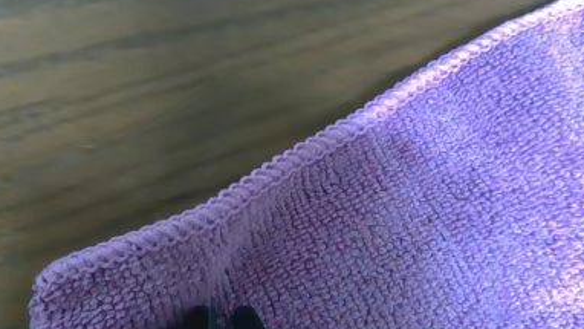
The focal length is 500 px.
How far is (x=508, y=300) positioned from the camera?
0.365 feet

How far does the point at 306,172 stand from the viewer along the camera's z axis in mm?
110

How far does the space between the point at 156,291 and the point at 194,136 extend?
0.034 metres

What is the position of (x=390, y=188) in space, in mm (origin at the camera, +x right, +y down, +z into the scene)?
(21, 5, 114)

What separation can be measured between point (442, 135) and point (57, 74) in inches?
3.51

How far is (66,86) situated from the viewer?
0.347 feet

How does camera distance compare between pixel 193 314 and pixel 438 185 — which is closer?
pixel 193 314

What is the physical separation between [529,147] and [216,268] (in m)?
0.077

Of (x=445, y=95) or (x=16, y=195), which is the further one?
(x=445, y=95)

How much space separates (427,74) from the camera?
122 mm

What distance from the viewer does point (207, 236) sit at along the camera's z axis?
99 millimetres

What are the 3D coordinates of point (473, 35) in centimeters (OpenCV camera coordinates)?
(4.3, -3.1, 12.7)

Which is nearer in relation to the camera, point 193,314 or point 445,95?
point 193,314

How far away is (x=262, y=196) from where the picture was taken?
106mm

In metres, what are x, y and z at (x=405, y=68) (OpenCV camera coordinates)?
(0.026, -0.023, 0.122)

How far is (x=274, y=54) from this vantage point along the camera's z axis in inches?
4.59

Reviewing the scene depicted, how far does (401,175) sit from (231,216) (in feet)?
0.129

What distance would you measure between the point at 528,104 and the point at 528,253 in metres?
0.035

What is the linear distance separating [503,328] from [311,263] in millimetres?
41

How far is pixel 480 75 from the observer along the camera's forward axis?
4.92 inches

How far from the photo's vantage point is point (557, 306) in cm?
11.3
